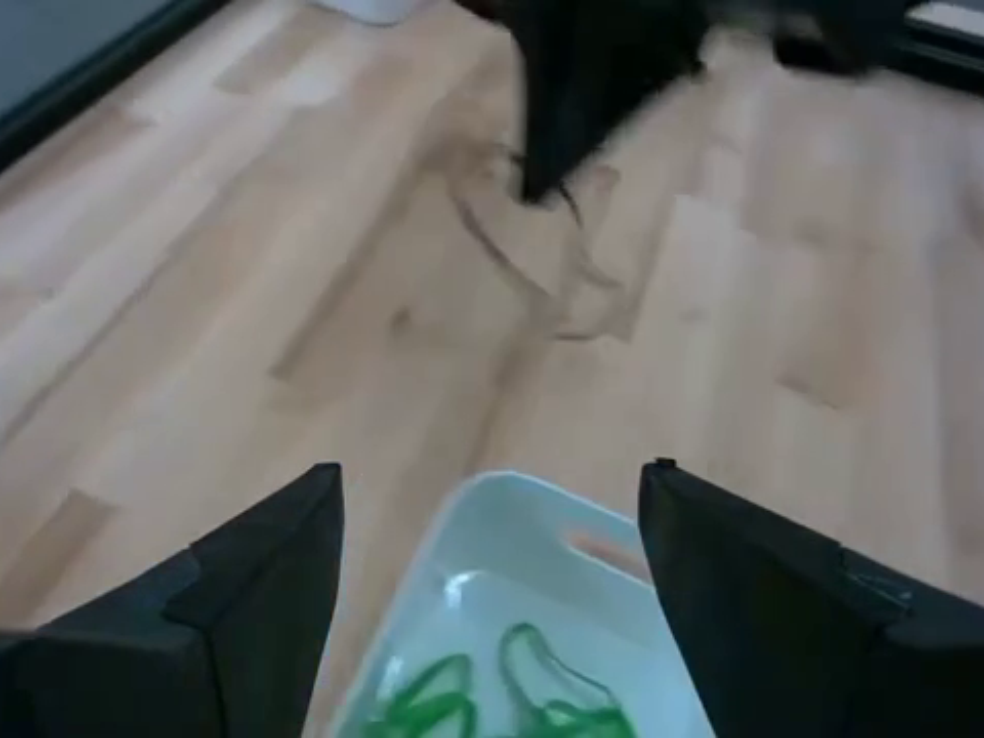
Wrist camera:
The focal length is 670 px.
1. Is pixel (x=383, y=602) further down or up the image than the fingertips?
Down
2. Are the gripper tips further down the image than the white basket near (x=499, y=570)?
No
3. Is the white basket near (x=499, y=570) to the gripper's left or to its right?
Right
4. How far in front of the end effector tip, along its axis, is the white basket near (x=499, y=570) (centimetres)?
15.4 centimetres
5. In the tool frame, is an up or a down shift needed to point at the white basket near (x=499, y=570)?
Down
